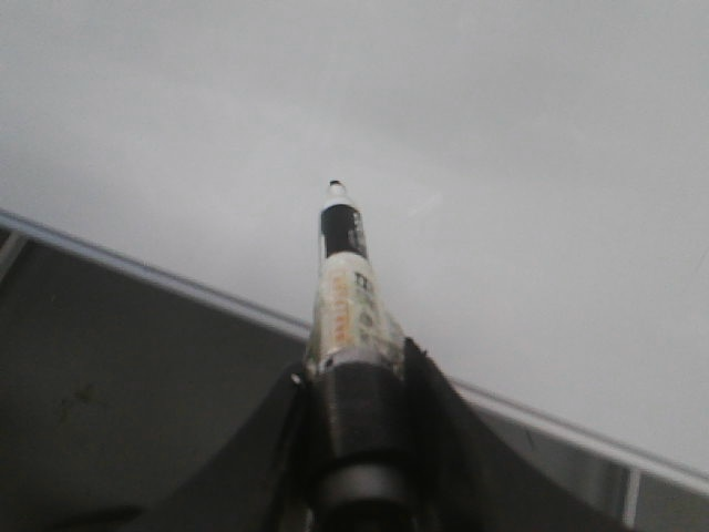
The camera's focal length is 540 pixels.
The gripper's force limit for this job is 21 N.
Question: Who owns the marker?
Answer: Can't tell from the photo

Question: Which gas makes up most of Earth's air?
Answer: Nitrogen

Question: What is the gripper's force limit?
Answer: 21 N

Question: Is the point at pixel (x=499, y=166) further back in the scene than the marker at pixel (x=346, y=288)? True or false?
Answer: true

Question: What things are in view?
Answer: A marker, dark gripper, white surface, dark floor

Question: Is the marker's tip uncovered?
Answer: Yes, it is

